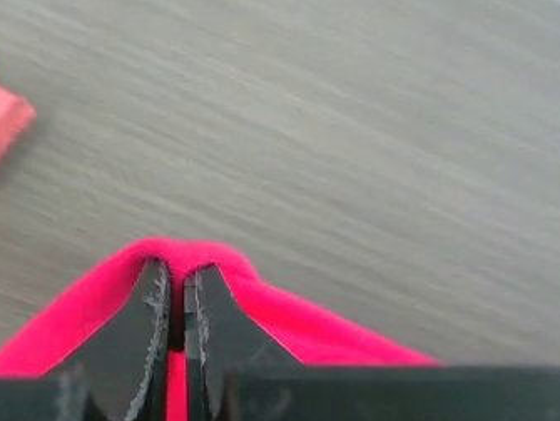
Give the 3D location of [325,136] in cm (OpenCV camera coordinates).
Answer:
(3.4, -5.8, 51.3)

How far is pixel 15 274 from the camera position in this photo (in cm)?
41.9

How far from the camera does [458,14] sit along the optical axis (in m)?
0.58

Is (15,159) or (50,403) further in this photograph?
(15,159)

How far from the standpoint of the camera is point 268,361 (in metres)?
0.09

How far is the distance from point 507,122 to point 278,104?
0.20 metres

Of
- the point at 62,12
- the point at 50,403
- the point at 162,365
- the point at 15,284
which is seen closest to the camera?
the point at 50,403

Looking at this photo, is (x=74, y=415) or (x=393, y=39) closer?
(x=74, y=415)

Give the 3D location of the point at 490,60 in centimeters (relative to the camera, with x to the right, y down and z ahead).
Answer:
(17.7, -12.7, 57.8)

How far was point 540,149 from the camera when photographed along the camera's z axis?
577 millimetres

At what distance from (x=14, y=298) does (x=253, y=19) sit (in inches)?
10.84

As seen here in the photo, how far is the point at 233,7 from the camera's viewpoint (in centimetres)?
50.7

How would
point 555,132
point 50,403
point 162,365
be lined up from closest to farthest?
point 50,403, point 162,365, point 555,132

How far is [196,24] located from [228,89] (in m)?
0.06

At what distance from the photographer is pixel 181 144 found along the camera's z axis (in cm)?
47.3

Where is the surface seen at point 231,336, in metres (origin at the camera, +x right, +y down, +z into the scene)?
(-0.007, 0.018, 0.095)

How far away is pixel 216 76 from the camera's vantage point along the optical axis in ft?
1.62

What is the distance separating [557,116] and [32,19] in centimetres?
44.0

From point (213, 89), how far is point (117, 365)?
42.2cm

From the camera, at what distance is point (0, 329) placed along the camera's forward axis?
41.0 cm

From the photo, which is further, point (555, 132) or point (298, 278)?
point (555, 132)

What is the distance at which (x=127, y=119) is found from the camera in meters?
0.46

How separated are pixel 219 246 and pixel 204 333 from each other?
375mm
